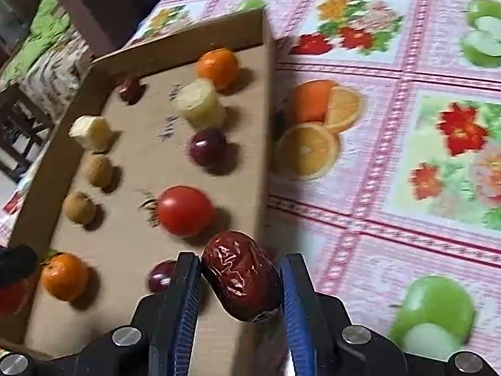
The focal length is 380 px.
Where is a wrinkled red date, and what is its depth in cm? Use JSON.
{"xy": [246, 283], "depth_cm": 11.4}
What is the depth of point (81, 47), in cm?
166.8
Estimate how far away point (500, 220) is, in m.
0.165
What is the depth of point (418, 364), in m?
0.069
